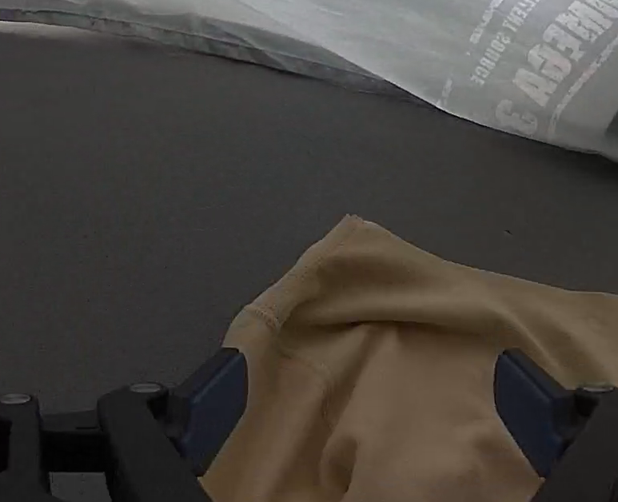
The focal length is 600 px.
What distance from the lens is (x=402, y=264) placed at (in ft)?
0.928

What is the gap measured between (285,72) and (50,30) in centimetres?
17.4

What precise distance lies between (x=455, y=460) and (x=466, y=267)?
0.101m

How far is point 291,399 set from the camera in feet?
0.777

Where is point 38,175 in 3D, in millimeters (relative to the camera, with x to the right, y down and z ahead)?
(-151, -40, 307)

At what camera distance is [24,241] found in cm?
28.3

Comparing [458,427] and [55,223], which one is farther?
[55,223]

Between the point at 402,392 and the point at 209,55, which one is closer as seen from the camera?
the point at 402,392

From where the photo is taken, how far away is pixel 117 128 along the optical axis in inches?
13.14

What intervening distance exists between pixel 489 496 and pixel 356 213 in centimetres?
16.3

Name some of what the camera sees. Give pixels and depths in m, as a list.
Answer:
- tan garment [439,412]: 0.257 m

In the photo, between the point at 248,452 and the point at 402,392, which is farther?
the point at 402,392

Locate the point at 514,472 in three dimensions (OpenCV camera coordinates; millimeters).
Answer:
(90, 100, 244)

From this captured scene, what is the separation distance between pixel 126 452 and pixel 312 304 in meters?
0.188

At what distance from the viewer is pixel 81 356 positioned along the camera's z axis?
25.5cm

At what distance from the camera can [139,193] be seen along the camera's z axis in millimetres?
310

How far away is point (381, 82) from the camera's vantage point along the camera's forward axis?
0.377 meters

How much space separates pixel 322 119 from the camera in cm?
36.1
